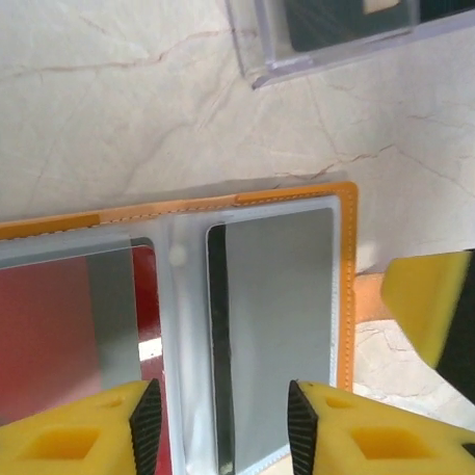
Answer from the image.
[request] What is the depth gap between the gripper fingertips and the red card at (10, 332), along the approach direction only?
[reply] ~6 millimetres
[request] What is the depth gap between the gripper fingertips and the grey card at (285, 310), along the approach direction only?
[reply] ~47 millimetres
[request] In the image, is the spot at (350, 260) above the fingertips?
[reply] Yes
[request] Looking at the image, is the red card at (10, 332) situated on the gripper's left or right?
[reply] Left
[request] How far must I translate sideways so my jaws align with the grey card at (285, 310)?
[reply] 21 millimetres to the right
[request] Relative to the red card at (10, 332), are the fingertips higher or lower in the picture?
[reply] Lower
